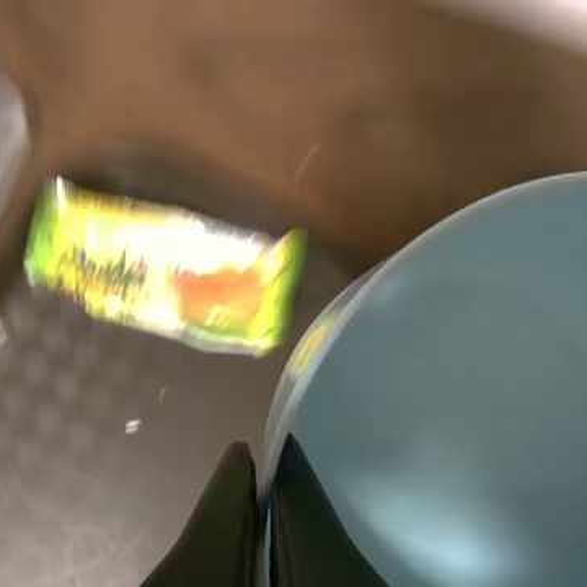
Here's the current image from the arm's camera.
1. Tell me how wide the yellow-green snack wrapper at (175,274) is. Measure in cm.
6.4 cm
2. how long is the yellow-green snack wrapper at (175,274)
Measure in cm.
13.0 cm
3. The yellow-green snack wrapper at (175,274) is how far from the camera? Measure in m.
0.257 m
